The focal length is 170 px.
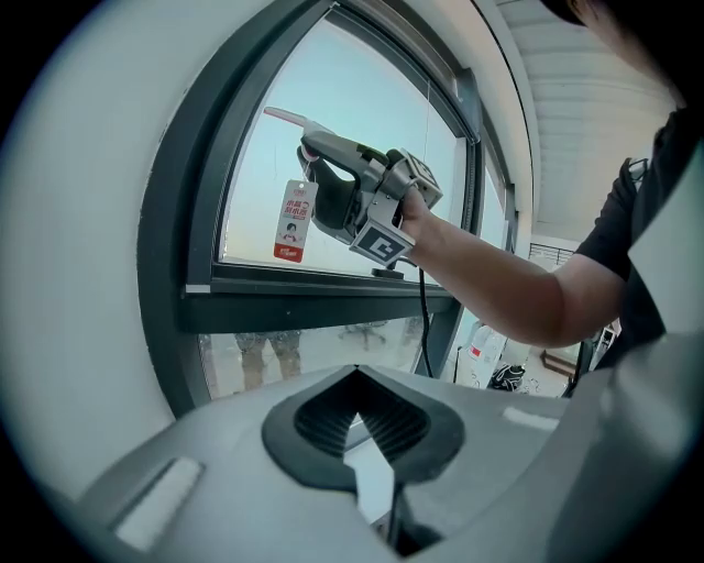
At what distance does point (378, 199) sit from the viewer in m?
0.162

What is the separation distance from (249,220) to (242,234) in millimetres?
28

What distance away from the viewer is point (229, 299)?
198mm

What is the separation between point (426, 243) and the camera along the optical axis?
18.5 centimetres

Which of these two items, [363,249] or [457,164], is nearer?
[363,249]

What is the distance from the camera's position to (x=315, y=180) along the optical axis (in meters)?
0.192

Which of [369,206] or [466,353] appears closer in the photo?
[369,206]

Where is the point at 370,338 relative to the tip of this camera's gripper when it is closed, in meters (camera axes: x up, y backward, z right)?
(-0.134, -0.446, 0.046)

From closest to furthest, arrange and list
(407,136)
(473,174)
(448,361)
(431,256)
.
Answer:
(431,256) < (407,136) < (473,174) < (448,361)

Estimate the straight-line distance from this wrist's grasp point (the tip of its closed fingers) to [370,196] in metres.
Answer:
0.157

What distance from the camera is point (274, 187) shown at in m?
0.262

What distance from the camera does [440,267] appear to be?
18.8cm

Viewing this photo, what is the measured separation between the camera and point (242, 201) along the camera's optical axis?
237 millimetres

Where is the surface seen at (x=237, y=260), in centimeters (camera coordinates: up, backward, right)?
(3.8, -23.1, -18.7)

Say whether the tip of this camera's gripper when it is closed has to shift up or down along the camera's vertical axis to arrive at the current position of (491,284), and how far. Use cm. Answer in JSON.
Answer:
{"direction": "up", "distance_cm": 5.3}

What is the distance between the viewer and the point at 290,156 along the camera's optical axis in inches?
10.39

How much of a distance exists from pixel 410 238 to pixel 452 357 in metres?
0.909

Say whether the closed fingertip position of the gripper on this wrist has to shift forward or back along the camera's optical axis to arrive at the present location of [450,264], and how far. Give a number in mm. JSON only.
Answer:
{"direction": "forward", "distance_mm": 71}

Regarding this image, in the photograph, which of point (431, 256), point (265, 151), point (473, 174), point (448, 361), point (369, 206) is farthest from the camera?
point (448, 361)

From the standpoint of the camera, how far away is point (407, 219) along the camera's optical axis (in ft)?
0.588

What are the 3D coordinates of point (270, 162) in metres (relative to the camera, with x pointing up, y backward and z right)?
(0.224, -0.245, -0.155)

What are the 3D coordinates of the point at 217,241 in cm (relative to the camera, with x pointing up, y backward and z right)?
(6.0, -19.0, -19.3)

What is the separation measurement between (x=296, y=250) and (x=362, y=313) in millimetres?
218

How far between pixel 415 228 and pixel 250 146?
1.026 feet

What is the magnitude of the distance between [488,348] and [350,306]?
1684 millimetres

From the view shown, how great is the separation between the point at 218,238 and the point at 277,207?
0.124 metres
